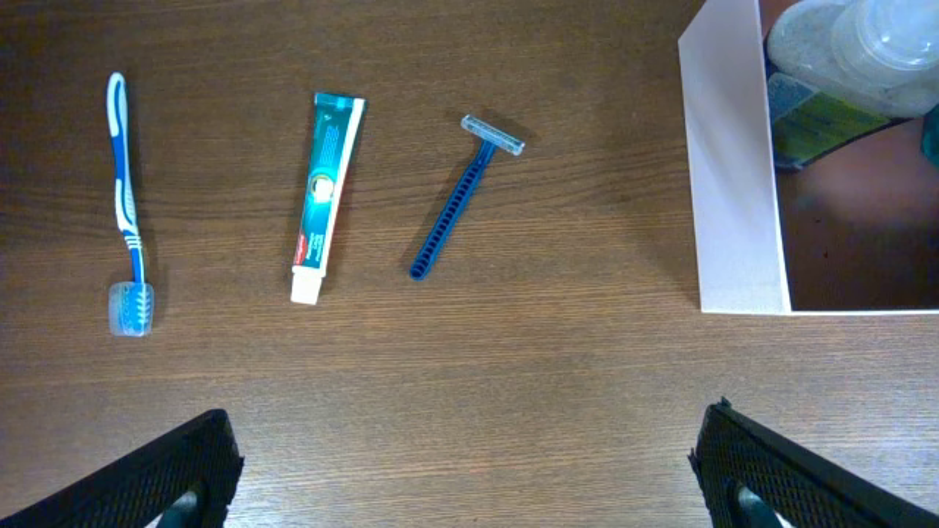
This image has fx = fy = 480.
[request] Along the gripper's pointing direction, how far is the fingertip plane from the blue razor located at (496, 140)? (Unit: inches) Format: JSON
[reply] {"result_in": 9.9}
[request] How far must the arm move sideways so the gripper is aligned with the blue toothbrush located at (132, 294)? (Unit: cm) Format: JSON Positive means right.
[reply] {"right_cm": -22.6}
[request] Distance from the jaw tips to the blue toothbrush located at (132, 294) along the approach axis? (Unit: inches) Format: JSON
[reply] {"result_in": 8.1}
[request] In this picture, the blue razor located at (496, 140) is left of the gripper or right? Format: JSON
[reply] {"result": "right"}
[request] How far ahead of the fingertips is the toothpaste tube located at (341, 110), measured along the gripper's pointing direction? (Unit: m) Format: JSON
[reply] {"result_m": 0.271}
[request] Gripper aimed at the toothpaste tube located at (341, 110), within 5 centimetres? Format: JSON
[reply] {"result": false}
